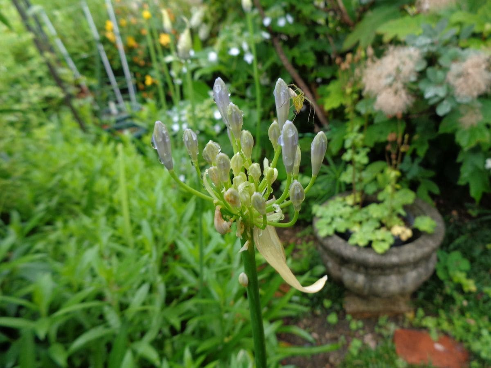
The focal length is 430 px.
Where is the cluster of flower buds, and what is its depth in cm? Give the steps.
Position in the image: (249, 176)
Edges: (215, 81), (305, 291)
Size in the image = √((305 - 215)² + (291 - 81)²) = 228 px
True size ≈ 11.7 cm
Depth = focal length × true size / size in the image = 430 × 11.7 / 228 = 22.1 cm
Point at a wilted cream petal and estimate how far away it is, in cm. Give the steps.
Position in the image: (279, 258)
Edges: (253, 228), (311, 292)
Size in the image = √((311 - 253)² + (292 - 228)²) = 86 px
True size ≈ 4.3 cm
Depth = focal length × true size / size in the image = 430 × 4.3 / 86 = 21.5 cm
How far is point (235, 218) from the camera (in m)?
0.216
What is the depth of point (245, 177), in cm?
22.3
